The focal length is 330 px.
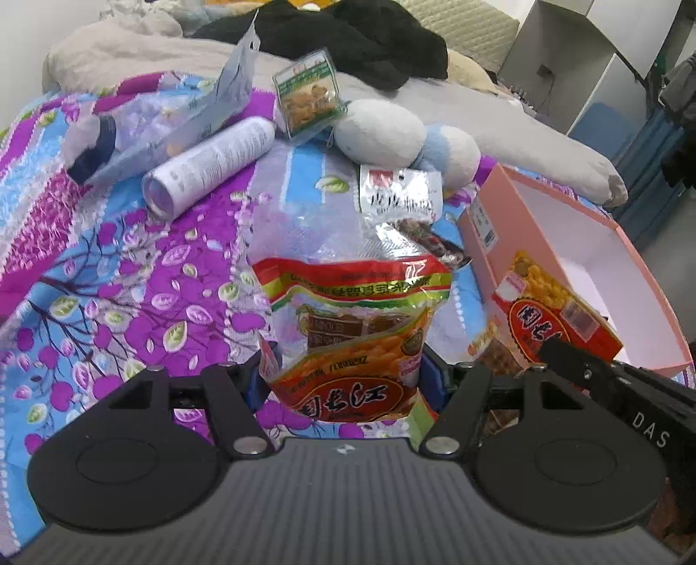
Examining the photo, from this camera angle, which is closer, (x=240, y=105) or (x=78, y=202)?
(x=78, y=202)

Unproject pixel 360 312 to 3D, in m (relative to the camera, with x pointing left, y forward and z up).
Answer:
(-0.004, 0.107, -0.013)

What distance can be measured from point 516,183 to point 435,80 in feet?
2.105

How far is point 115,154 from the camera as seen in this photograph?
27.5 cm

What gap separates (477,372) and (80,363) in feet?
0.881

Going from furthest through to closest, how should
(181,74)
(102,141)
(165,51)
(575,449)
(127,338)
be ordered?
(165,51) > (181,74) > (102,141) > (127,338) > (575,449)

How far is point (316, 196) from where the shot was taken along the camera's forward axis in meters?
0.403

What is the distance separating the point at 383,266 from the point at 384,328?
2.1 centimetres

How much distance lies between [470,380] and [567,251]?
0.567m

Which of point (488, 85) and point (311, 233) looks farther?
point (488, 85)

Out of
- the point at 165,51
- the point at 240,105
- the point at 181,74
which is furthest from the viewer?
the point at 165,51

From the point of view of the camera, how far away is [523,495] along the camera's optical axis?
4.1 cm

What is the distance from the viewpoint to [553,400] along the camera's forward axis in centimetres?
7.8

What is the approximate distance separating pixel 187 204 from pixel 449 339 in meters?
0.309

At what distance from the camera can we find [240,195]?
1.197 ft

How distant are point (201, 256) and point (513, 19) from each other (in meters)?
2.242

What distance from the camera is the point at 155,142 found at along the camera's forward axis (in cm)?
28.2

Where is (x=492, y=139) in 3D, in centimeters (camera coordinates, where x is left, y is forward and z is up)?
(-32.1, 62.9, 29.6)

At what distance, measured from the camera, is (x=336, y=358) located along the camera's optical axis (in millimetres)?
110

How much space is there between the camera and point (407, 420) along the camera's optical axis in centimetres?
24.3

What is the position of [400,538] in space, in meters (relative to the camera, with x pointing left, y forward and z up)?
(-0.008, 0.037, -0.041)

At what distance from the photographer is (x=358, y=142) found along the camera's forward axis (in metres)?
0.424
